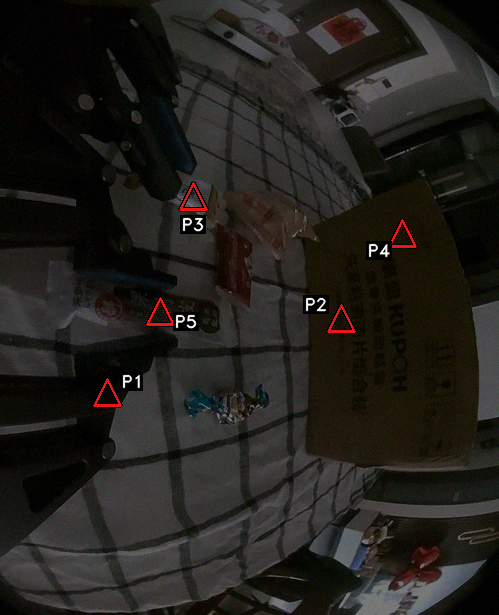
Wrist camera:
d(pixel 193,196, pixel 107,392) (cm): 10.5
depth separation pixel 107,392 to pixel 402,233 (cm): 8.2
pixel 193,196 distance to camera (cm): 11.8
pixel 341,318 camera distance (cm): 18.8
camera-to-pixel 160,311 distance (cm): 11.3
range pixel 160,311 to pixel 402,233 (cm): 18.6
